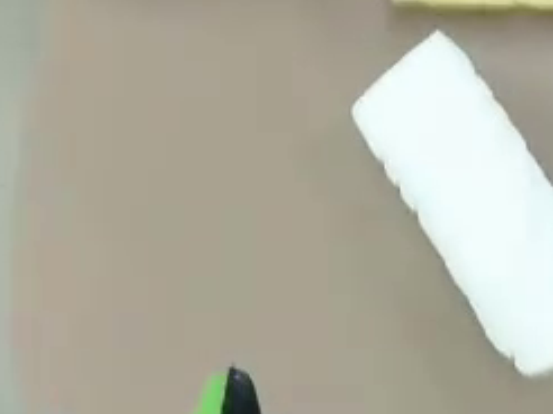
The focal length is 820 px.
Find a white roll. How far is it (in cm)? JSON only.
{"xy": [518, 250], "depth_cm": 48.3}
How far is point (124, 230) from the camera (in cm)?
60.7
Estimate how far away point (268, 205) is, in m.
0.585
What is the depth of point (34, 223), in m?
0.623
